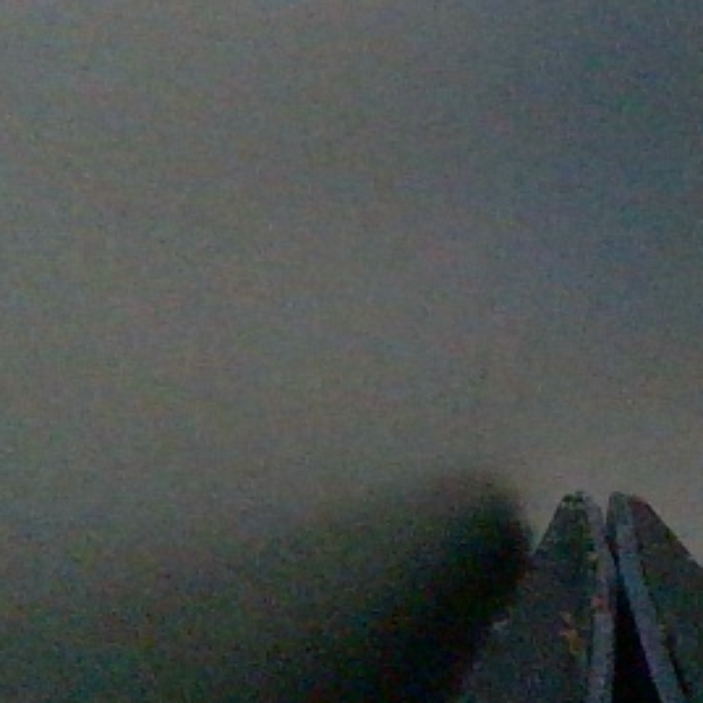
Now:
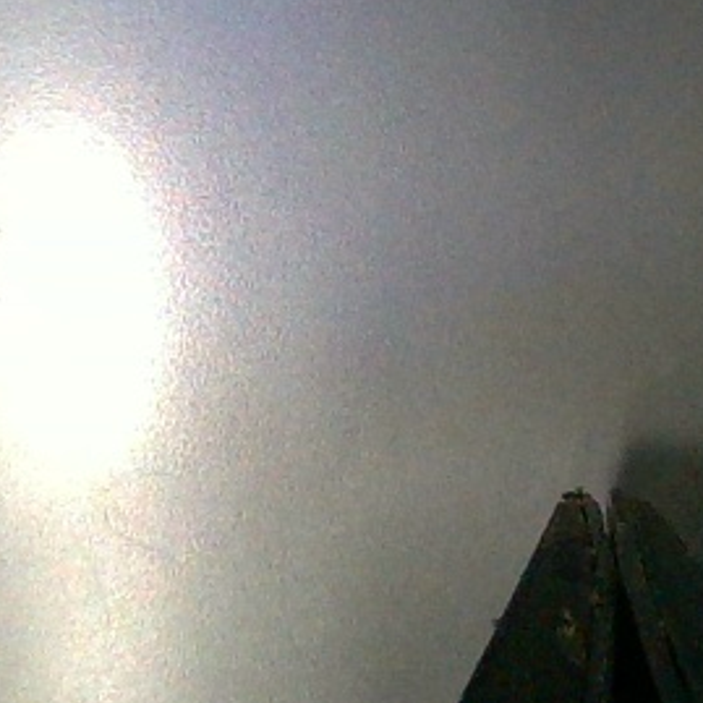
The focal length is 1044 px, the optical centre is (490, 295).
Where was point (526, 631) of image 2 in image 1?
on the gripper
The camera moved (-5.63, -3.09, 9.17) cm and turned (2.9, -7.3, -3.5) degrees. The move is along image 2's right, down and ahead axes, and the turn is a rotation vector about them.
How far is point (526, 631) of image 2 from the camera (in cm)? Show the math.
In image 1: it moves with the camera, so can't triangulate
Depth by eye ~ 7.7 cm
